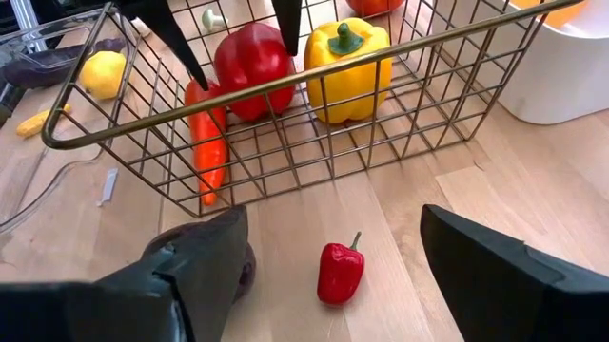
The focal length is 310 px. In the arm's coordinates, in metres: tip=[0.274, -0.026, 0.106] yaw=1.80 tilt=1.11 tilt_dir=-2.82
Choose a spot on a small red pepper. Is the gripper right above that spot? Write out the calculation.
Small red pepper: at (340, 271)
Where the gripper would land: (355, 320)
Offset right in the image ≈ -0.005 m
Offset up in the image ≈ 0.020 m
Image right, in the arm's axes = (cos(yaw), sin(yaw)) = (cos(1.80), sin(1.80)) = (-0.227, 0.974)
Image up, in the arm's axes = (-sin(yaw), cos(yaw)) = (-0.974, -0.227)
Move = offset right * image right + offset up * image up = -0.005 * (-0.227, 0.974) + 0.020 * (-0.974, -0.227) = (-0.018, -0.009) m
New position = tip + move = (0.274, -0.026) + (-0.018, -0.009) = (0.256, -0.035) m
Length of the move = sqrt((-0.018)^2 + (-0.009)^2) = 0.02012 m
Lined up (within 0.02 m)? 0.02012 >= 0.02, so no
